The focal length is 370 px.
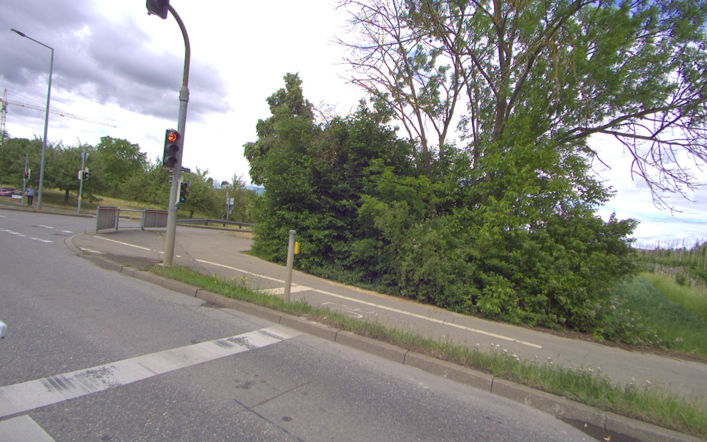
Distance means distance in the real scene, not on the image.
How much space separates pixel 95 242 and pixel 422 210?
10.9m

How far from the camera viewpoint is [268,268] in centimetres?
1166

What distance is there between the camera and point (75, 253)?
9740 mm

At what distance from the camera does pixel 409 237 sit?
10107 mm

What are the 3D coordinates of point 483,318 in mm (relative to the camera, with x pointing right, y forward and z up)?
(3174, 8965, -2283)

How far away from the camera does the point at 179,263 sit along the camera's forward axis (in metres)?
9.80

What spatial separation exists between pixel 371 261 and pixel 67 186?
3904cm

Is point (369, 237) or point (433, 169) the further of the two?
point (433, 169)

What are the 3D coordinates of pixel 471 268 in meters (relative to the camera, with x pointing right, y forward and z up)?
(3.03, 9.43, -1.19)

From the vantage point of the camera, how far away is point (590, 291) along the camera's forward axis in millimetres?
9030

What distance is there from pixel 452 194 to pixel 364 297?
391 centimetres

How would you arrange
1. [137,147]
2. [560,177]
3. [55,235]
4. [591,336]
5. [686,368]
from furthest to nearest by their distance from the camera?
[137,147], [55,235], [560,177], [591,336], [686,368]

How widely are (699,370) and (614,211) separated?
140 inches

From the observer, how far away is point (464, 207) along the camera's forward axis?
12.2 m

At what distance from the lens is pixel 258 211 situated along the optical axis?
47.6ft

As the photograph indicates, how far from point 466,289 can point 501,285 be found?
0.84 m

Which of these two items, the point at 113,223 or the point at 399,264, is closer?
the point at 399,264

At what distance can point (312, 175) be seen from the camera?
13.4 metres

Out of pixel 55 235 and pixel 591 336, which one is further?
pixel 55 235

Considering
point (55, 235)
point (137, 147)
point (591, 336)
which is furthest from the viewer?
point (137, 147)

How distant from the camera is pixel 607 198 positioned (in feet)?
33.3

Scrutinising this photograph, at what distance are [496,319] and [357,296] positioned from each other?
11.2 ft

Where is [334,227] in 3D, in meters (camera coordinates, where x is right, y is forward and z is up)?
(-0.63, 12.53, -0.22)
